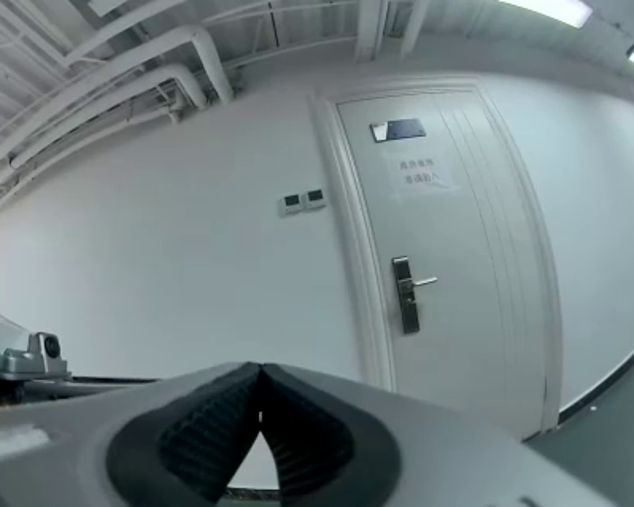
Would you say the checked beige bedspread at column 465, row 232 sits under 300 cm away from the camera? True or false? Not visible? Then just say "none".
none
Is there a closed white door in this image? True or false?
True
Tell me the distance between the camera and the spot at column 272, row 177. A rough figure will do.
113 cm
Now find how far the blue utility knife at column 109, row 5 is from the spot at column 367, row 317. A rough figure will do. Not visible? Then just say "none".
none
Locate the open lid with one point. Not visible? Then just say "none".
none
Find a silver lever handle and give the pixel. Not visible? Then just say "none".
column 407, row 290
